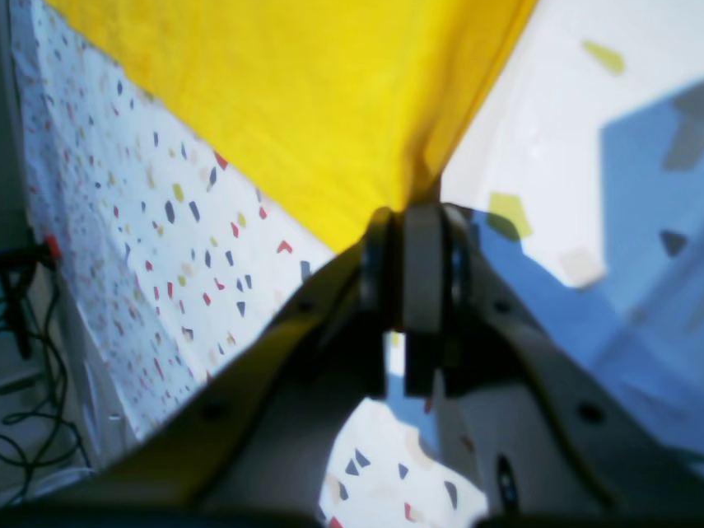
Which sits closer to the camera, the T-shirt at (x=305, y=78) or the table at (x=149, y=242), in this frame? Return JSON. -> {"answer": "T-shirt"}
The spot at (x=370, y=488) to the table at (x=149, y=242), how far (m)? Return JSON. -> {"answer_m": 0.230}
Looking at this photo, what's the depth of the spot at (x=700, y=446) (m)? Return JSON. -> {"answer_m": 0.081}
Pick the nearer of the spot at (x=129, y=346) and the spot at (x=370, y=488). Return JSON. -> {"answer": "spot at (x=370, y=488)"}
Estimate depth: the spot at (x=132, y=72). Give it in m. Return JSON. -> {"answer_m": 0.263}
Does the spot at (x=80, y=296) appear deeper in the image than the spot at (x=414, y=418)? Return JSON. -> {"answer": true}
